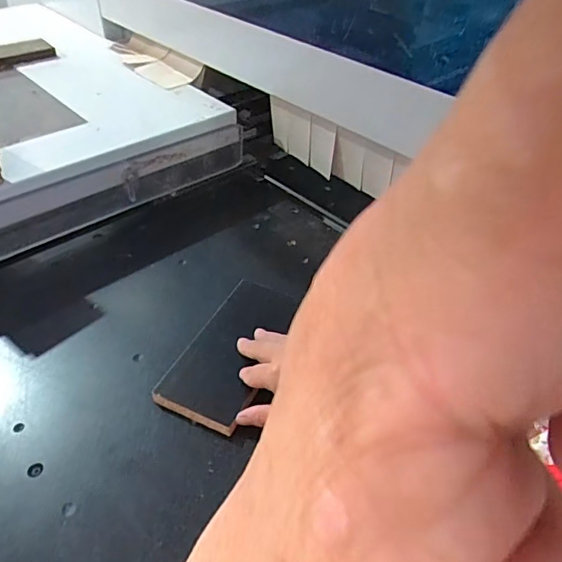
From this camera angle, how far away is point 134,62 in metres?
0.931

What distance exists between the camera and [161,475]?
449mm

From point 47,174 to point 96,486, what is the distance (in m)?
0.391

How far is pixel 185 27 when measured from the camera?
32.54 inches

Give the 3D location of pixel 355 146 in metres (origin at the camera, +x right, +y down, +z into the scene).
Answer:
(0.107, -0.195, 0.713)

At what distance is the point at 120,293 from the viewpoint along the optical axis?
2.036 ft

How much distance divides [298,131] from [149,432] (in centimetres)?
51.5

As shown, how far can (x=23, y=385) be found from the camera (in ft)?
1.679

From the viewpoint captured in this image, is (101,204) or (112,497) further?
(101,204)

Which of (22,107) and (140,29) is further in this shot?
(140,29)

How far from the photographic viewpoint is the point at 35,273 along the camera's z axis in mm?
663

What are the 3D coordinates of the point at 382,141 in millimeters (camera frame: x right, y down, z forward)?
(129, -178, 629)

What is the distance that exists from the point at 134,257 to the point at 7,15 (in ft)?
2.495

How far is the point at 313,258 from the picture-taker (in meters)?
0.705

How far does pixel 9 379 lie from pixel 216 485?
0.818 feet

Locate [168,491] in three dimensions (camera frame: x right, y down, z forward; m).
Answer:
(-0.100, 0.187, 0.440)

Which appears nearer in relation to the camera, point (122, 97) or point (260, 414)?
point (260, 414)

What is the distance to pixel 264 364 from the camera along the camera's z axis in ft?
1.552

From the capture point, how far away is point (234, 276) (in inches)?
25.33

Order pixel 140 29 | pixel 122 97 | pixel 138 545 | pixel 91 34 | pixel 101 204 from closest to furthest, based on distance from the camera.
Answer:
pixel 138 545 < pixel 101 204 < pixel 122 97 < pixel 140 29 < pixel 91 34

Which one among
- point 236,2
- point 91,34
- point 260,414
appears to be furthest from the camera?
point 236,2

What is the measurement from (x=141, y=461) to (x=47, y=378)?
0.477 ft

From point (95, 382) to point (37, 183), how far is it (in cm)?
27.8
